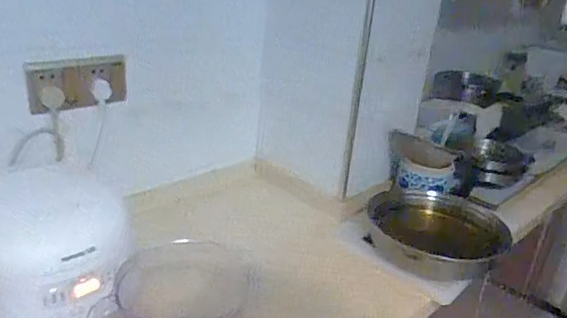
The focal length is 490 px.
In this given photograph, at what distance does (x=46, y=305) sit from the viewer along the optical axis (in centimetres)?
62.5

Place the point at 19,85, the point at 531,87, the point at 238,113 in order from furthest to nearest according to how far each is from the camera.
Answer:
the point at 531,87
the point at 238,113
the point at 19,85

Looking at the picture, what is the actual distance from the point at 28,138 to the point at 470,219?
3.000ft

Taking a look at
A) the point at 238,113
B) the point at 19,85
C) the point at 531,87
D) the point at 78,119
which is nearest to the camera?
the point at 19,85

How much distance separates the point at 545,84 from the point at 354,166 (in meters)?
1.256

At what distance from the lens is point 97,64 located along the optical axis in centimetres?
87.5

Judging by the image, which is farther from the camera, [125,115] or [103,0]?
[125,115]

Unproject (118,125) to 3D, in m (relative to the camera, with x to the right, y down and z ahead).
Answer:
(-0.338, -0.068, 1.010)

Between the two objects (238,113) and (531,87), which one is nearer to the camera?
(238,113)

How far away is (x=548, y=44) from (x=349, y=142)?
1403 mm

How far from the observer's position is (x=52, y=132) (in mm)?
862

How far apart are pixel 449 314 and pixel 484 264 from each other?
0.113 m

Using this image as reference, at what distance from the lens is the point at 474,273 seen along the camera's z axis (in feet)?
2.869

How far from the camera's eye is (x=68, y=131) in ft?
2.932

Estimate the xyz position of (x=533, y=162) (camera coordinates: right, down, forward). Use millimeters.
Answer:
(684, 10, 1343)

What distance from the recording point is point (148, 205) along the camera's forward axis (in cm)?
105.9

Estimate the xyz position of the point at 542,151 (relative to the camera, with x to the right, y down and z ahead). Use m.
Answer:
(0.757, -0.023, 1.436)

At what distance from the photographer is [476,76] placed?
160.5cm

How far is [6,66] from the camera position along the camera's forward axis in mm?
808

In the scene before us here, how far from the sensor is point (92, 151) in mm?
988

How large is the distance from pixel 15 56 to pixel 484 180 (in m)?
1.043

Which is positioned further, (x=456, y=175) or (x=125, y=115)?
(x=456, y=175)

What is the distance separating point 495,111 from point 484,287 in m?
0.716
